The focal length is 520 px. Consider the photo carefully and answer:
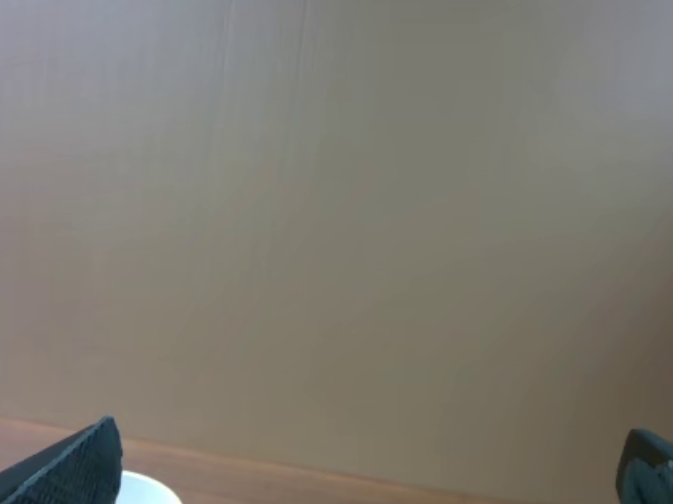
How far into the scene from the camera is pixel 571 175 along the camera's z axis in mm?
570

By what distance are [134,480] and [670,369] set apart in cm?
56.9

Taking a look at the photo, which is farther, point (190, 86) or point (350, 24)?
point (190, 86)

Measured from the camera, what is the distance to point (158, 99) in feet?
2.160

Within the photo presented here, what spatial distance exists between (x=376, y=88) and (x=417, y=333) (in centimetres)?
29.4

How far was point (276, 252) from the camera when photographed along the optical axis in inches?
25.39

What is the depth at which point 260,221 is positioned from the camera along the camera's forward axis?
64.6 cm

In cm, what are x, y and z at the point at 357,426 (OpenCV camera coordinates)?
(2.7, 22.0, 64.2)

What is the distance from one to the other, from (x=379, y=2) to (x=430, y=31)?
6.8 centimetres

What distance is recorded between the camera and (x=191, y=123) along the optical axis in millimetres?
652

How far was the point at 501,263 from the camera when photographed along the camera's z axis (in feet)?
1.946

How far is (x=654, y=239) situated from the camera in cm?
55.9

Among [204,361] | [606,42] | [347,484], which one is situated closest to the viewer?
[606,42]

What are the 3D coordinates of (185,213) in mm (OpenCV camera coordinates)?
(-189, -48, 664)

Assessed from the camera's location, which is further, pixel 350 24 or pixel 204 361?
pixel 204 361

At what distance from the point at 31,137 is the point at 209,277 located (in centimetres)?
29.9

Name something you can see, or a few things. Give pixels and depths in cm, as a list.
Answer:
- blank wall (377, 217): 61.7 cm

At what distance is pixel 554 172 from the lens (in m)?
0.574
